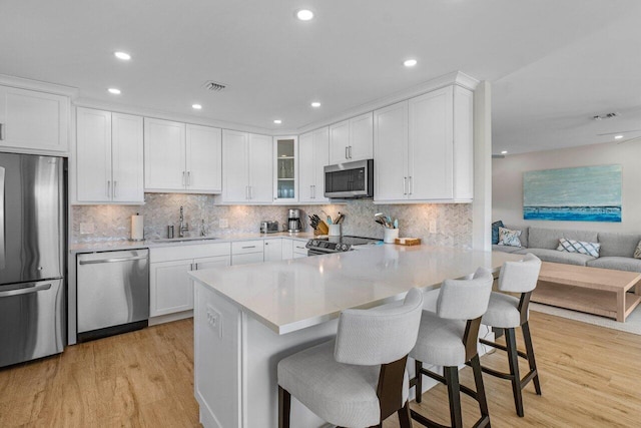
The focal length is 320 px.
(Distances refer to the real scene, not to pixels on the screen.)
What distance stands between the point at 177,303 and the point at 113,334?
25.4 inches

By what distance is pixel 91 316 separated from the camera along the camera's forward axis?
3.14 meters

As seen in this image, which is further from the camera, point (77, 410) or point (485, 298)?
point (77, 410)

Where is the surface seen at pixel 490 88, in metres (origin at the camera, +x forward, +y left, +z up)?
(2.93, -1.54, 1.14)

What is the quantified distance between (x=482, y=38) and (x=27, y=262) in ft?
12.7

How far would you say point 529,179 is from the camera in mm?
6590

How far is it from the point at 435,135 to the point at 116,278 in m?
3.39

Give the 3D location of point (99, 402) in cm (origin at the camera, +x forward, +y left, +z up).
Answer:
(215, 147, -125)

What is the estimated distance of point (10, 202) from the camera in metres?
2.61

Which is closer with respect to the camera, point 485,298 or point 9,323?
point 485,298

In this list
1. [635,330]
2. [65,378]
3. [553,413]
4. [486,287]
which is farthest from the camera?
[635,330]

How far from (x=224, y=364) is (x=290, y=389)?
1.39ft

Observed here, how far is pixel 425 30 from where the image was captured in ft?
6.62

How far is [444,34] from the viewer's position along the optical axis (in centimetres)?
207

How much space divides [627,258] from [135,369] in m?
6.86

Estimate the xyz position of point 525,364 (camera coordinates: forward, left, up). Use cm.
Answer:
(261, -165, -121)

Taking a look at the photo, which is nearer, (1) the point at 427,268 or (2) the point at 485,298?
(2) the point at 485,298

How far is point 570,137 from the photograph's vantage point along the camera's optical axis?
532 cm

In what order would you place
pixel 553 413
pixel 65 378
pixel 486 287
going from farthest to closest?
pixel 65 378 > pixel 553 413 > pixel 486 287

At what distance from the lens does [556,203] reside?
6.21 m

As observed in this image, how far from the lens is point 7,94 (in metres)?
2.73

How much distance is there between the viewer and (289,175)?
186 inches

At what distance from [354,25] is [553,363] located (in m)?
3.00
